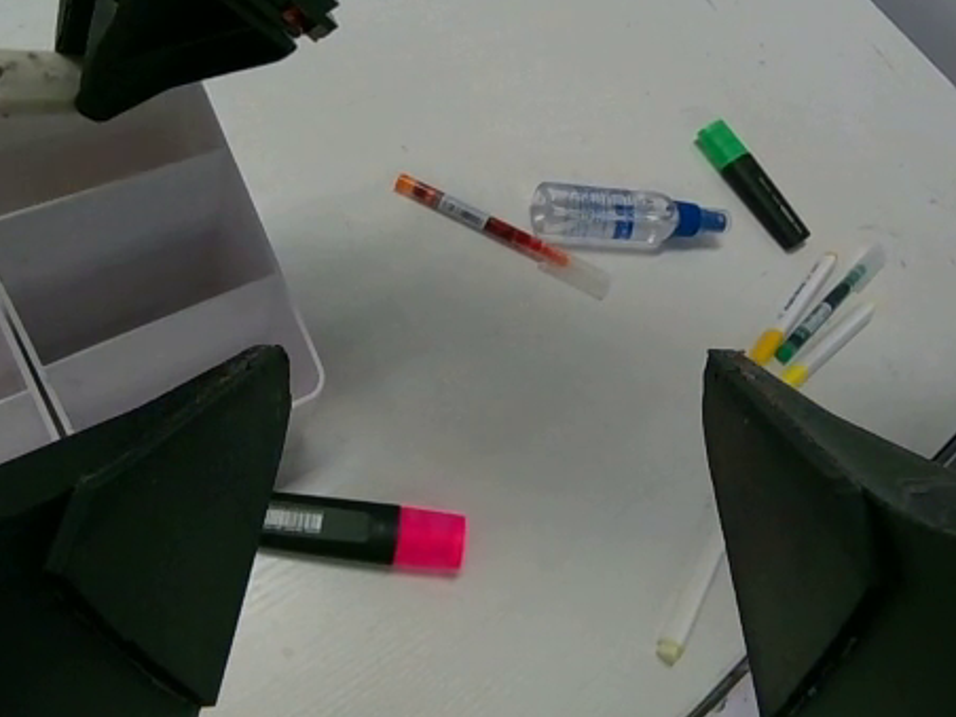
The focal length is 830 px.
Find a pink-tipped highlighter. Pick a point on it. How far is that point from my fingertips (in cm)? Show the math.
Where the fingertips would meet: pixel (491, 366), depth ≈ 14.9 cm
Pink-tipped highlighter: pixel (369, 531), depth ≈ 37.6 cm
Forward = object depth − fingertip depth = 37.6 − 14.9 = 22.7 cm
Right of the fingertips ≈ -6.4 cm
Down from the fingertips ≈ 10.1 cm
Straight-line distance = √(forward² + right² + down²) = √(22.7² + (-6.4)² + 10.1²) = 25.7 cm
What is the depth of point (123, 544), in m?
0.089
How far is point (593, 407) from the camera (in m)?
0.464
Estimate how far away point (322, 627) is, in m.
0.365
